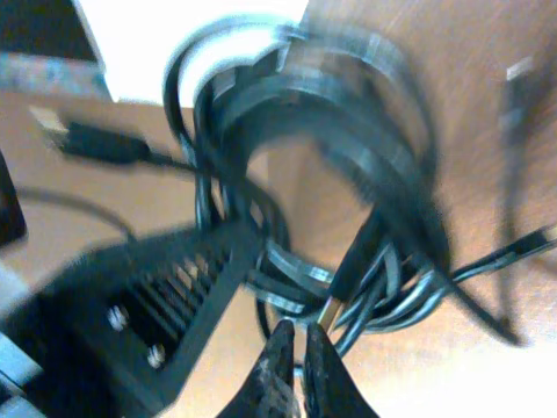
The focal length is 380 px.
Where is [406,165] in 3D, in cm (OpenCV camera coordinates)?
(4.1, -1.4, 11.7)

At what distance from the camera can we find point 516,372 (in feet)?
0.68

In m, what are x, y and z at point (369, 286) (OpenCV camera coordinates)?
(0.036, 0.030, 0.145)

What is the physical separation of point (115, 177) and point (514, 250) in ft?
2.71

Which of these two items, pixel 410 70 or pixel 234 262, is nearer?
pixel 234 262

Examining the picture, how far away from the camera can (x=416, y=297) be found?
139mm

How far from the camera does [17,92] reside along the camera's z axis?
0.86 m

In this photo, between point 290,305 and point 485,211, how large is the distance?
0.15m

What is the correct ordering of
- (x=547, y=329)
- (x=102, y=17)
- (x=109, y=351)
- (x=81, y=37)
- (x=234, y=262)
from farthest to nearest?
(x=81, y=37), (x=102, y=17), (x=547, y=329), (x=234, y=262), (x=109, y=351)

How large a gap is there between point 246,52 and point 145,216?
16.24 inches

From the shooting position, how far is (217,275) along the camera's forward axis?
16.3 cm

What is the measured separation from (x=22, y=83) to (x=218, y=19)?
1.622 feet

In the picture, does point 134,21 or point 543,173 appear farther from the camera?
point 134,21

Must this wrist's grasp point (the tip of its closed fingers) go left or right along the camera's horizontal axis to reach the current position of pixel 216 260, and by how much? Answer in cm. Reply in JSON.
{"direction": "left", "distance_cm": 3.2}

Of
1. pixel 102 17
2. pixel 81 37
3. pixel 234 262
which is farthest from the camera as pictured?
pixel 81 37

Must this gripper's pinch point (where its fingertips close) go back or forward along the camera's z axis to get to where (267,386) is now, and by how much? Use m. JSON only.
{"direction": "back", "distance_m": 0.031}

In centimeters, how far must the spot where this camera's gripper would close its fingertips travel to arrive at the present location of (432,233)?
6.1

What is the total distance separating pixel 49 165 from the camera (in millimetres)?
838

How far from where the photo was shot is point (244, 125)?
0.14 meters

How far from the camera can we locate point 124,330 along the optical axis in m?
0.15

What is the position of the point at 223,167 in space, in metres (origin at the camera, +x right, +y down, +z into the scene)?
(-0.021, -0.016, 0.146)

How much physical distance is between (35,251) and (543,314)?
87.5 cm

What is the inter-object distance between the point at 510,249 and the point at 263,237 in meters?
0.15

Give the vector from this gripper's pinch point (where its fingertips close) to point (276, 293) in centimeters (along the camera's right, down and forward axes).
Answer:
(-0.6, 0.3, 7.5)

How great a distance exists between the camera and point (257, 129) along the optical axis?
0.456 ft

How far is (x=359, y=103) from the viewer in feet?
0.39

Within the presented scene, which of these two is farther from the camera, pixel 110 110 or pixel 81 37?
pixel 110 110
